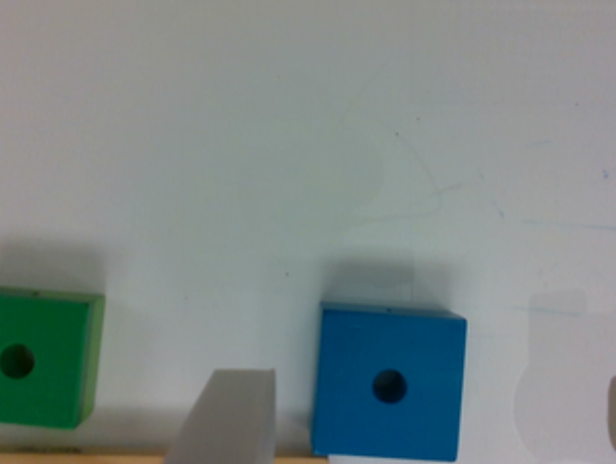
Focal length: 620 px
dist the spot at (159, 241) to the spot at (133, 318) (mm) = 41
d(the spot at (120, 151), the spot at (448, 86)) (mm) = 168
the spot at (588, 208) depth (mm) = 322
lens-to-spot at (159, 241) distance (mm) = 313
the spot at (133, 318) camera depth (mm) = 313
